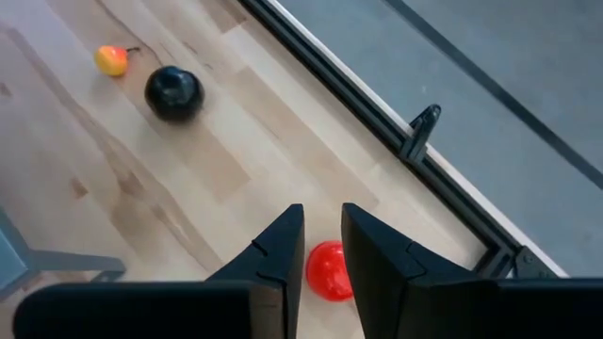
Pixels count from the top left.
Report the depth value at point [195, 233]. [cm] 30.5
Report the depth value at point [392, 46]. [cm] 149.7
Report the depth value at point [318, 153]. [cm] 34.5
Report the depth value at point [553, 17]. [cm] 168.3
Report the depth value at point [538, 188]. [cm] 135.4
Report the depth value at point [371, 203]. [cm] 33.3
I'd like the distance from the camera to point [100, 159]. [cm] 31.8
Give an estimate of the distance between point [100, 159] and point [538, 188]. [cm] 164.3
